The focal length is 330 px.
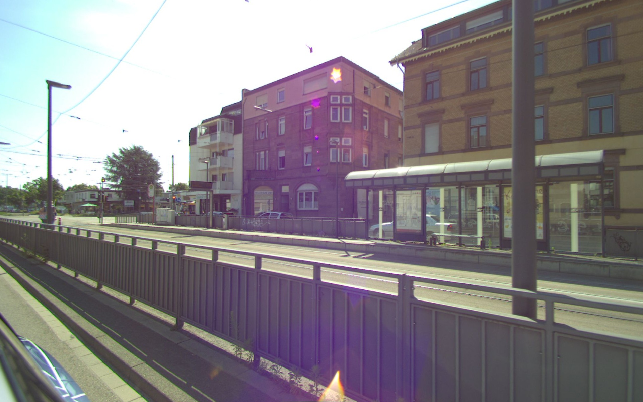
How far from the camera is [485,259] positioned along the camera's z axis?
9.95 meters

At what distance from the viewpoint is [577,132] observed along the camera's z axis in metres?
18.1

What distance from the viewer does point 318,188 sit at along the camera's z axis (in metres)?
30.1

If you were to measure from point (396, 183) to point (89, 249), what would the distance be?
9.62m

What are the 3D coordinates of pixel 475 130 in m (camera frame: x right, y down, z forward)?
(10.54, -4.47, 22.11)

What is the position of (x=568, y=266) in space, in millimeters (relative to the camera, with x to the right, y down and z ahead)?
(6511, 1676, 8634)

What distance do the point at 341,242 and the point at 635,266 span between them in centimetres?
867

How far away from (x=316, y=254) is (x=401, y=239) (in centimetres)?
393

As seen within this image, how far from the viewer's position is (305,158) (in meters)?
31.8

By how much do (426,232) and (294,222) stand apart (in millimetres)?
7563

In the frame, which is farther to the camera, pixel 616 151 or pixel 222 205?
pixel 222 205

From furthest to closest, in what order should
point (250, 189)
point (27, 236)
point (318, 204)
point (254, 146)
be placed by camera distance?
1. point (254, 146)
2. point (250, 189)
3. point (318, 204)
4. point (27, 236)

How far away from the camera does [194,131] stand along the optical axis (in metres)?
45.1

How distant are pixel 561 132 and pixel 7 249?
25.8 m

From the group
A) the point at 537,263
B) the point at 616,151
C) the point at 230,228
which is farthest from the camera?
the point at 230,228

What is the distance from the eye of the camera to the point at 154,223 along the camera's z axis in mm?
29530

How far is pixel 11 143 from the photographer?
16.8m

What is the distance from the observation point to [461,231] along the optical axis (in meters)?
12.5

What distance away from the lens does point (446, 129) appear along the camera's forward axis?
22.8 metres

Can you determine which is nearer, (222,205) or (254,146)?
(254,146)

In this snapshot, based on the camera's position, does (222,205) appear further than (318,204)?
Yes

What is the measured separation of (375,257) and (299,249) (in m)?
3.74

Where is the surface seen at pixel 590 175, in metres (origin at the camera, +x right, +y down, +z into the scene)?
(8.34, -0.71, 10.18)
